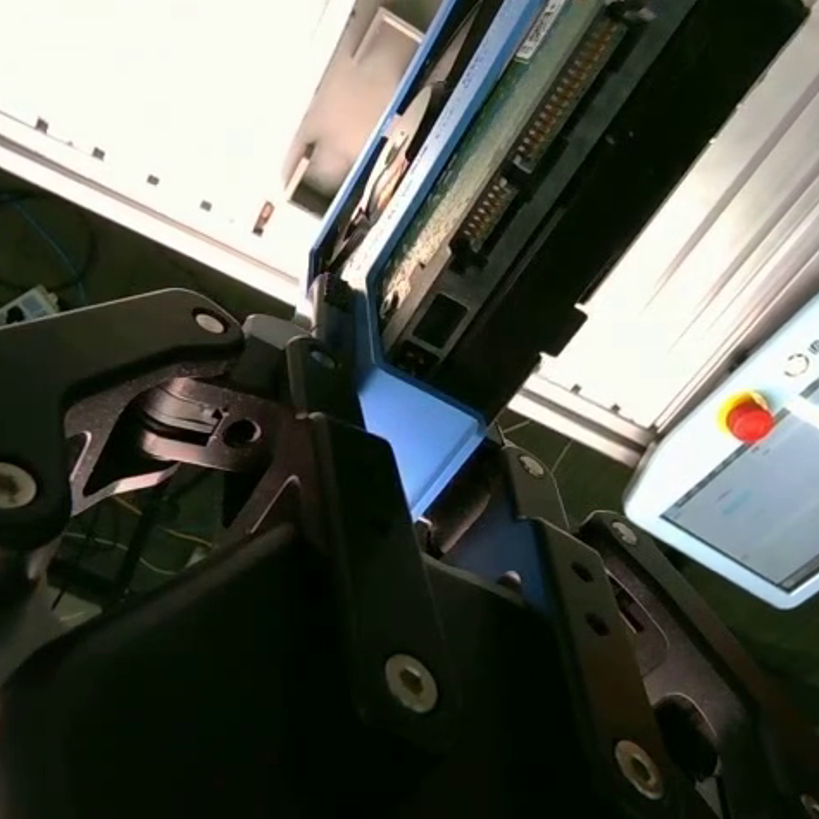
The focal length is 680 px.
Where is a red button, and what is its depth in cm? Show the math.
Location: (747, 421)
Opposite edges: (734, 436), (764, 407)
Size in the image = √((764 − 734)² + (436 − 407)²) = 42 px
True size ≈ 2.8 cm
Depth = focal length × true size / size in the image = 680 × 2.8 / 42 = 45.3 cm
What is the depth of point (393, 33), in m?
0.407
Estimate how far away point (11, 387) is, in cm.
8.0
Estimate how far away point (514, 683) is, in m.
0.081
